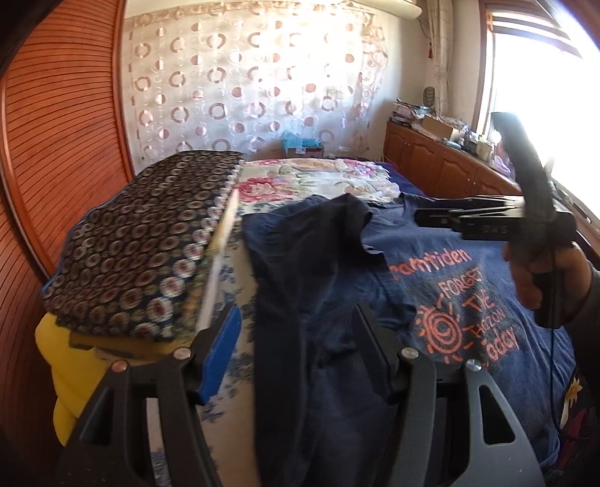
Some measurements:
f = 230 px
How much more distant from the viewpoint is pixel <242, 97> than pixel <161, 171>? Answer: 1.24 meters
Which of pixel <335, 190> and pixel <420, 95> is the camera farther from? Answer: pixel <420, 95>
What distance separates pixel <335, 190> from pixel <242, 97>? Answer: 1.22 meters
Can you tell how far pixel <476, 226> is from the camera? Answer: 0.14 meters
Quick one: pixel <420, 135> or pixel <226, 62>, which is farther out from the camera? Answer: pixel <420, 135>
